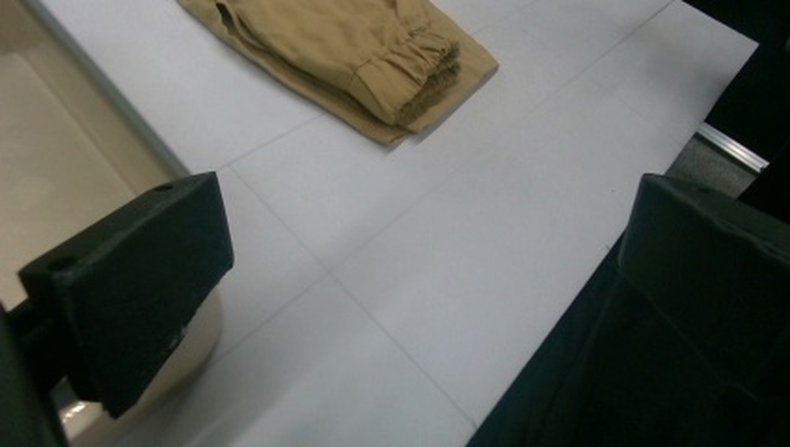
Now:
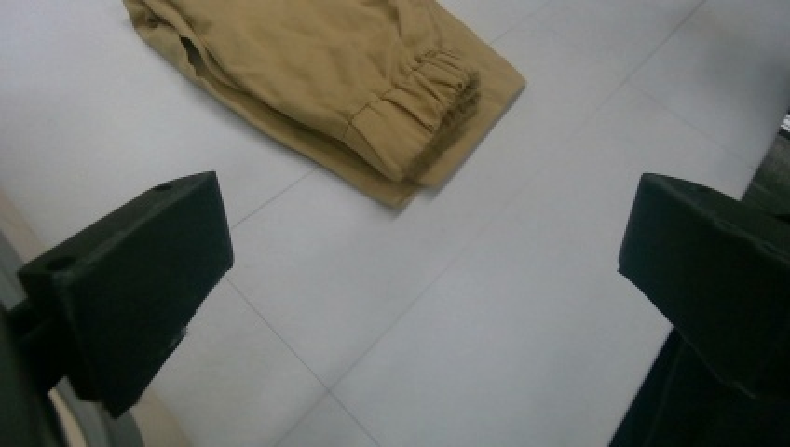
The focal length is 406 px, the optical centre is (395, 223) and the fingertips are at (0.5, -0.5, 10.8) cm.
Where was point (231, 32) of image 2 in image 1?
[258, 5]
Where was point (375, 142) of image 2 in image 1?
[374, 88]
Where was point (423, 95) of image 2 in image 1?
[414, 58]
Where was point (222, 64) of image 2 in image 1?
[250, 26]
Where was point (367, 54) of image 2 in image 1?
[370, 29]
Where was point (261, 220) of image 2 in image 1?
[278, 147]
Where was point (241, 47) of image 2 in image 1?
[266, 15]
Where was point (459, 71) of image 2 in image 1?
[443, 40]
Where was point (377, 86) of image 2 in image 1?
[377, 50]
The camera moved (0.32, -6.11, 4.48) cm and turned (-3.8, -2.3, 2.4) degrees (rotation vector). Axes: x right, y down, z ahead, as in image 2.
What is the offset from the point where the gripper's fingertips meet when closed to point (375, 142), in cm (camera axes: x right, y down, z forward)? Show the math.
In image 1: (374, 88)
Lens distortion: small
Corrected for the turn = (374, 88) rotated by (3.8, 2.3, -2.4) degrees = (384, 58)
Parallax in y = 58 - 142 = -84 px
Pixels from centre = 58 - 223 = -165 px
Depth = (focal length * move down - pixels from centre * move ahead) / parallax = (406 * (-6.11) - (-165) * 4.48) / (-84) = (-2480.66 - (-739.2)) / (-84) = -1741.46 / (-84) = 20.7 cm
Right of the camera = (x - centre x) * depth / focal length = (375 - 395) * 20.7 / 406 = -1.0 cm
Down from the camera = (y - centre y) * depth / focal length = (142 - 223) * 20.7 / 406 = -4.1 cm
From the fingertips = (right, down, depth) - fingertips = (-1.0, -4.1, 20.7) - (0.5, -0.5, 10.8) = (-1.5, -3.6, 9.9) cm
If I closed now, would that point be between the fingertips? no
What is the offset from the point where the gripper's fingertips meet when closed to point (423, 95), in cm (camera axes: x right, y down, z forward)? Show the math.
In image 1: (414, 58)
Lens distortion: small
Corrected for the turn = (414, 58) rotated by (3.8, 2.3, -2.4) degrees = (423, 24)
Parallax in y = 24 - 95 = -71 px
Pixels from centre = 24 - 223 = -199 px
Depth = (focal length * move down - pixels from centre * move ahead) / parallax = (406 * (-6.11) - (-199) * 4.48) / (-71) = (-2480.66 - (-891.52)) / (-71) = -1589.14 / (-71) = 22.4 cm
Right of the camera = (x - centre x) * depth / focal length = (423 - 395) * 22.4 / 406 = 1.5 cm
Down from the camera = (y - centre y) * depth / focal length = (95 - 223) * 22.4 / 406 = -7.1 cm
From the fingertips = (right, down, depth) - fingertips = (1.5, -7.1, 22.4) - (0.5, -0.5, 10.8) = (1.0, -6.6, 11.6) cm
If I closed now, would that point be between the fingertips? no
